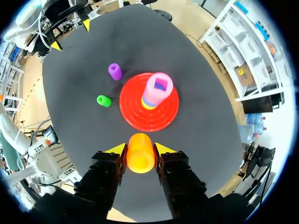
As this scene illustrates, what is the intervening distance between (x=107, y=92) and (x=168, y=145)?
24.4 centimetres

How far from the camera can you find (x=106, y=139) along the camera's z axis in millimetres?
274

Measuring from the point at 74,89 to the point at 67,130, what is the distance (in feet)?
0.50

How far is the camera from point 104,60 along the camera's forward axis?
0.29 m

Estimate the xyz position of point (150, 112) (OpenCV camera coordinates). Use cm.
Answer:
(1.9, 1.0, 25.9)

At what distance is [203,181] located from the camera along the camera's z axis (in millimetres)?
255

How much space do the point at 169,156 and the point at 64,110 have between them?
37.7 centimetres

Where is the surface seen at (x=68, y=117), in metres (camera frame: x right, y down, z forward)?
(-0.269, 0.030, 0.277)

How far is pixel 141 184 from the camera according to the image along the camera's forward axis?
259 mm

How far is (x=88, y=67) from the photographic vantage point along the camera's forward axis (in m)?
0.29

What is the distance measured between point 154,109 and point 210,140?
0.767ft

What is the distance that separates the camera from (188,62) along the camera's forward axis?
29.9 centimetres

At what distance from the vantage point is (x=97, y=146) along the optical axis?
0.891 feet

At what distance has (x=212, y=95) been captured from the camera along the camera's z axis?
0.952ft

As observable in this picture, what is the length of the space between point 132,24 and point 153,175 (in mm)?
582

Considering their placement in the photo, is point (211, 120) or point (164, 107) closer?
point (164, 107)

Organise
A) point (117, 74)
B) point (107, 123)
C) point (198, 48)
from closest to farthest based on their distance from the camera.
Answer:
point (117, 74), point (107, 123), point (198, 48)

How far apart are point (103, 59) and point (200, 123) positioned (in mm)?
394

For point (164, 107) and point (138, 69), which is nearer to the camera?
point (164, 107)

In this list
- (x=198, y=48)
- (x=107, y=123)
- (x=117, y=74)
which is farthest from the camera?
(x=198, y=48)

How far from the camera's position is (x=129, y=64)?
29.4 centimetres

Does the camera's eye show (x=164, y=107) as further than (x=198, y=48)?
No

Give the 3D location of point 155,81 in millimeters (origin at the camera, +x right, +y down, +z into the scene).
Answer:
(15, -36, 125)
